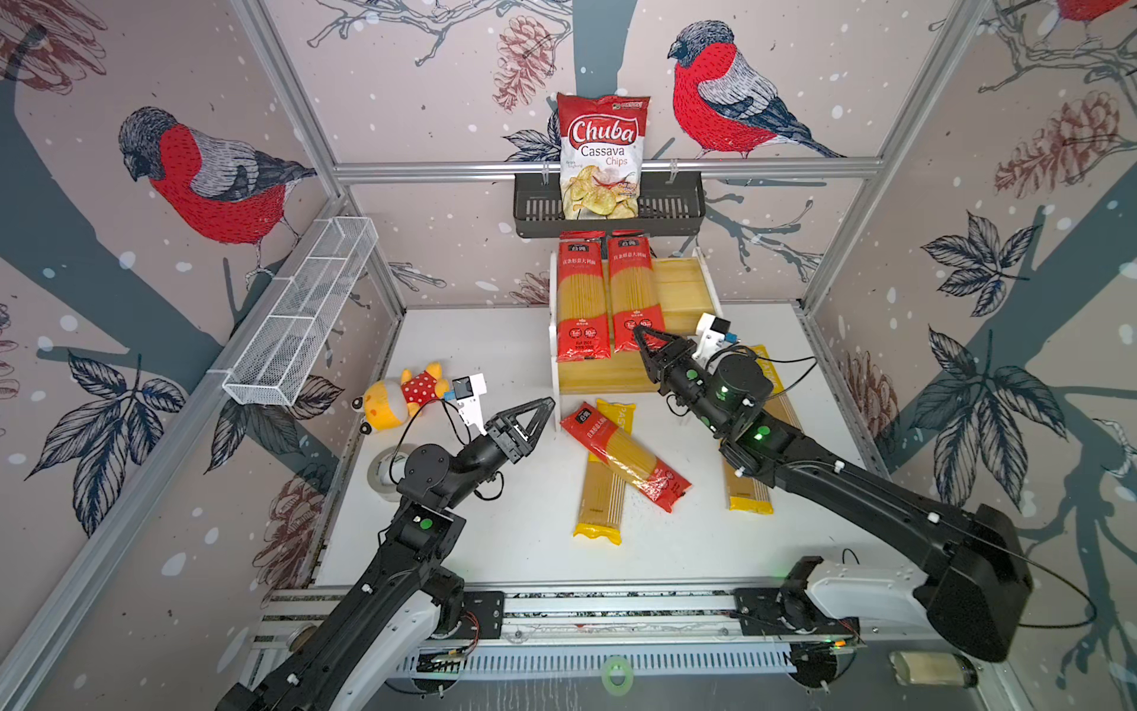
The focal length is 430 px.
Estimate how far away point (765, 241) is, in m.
1.133
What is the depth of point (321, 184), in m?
0.943
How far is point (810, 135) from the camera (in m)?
0.921
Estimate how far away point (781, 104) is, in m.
0.880
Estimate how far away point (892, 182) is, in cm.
95.0
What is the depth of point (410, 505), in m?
0.596
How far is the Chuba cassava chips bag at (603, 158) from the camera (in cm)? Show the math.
Real size ≈ 24.1 cm
Edge pixels: (603, 95), (603, 220)
Apparent size = 220 - 95 = 125 px
Depth = focal length · real size / apparent size = 430 · 24.1 / 125 = 82.9 cm
